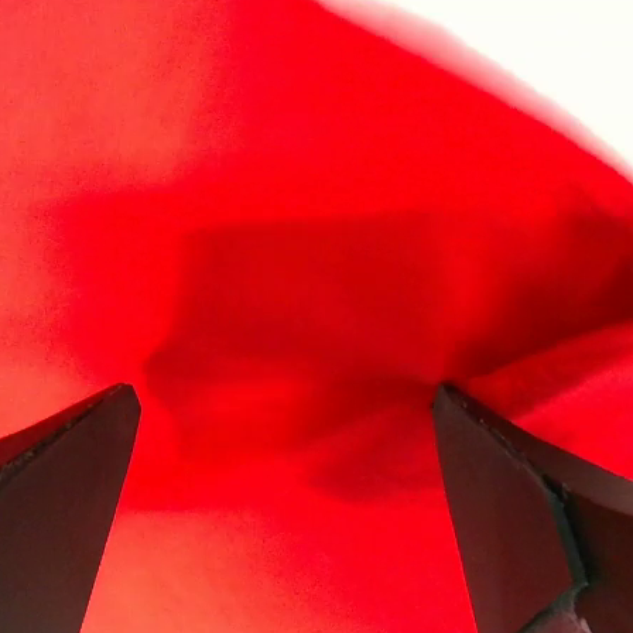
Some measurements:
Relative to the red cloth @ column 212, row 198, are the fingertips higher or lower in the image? Lower.
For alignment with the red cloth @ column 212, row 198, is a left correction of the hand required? yes
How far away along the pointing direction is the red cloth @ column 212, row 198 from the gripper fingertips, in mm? 19 millimeters.
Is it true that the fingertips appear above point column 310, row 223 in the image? No.
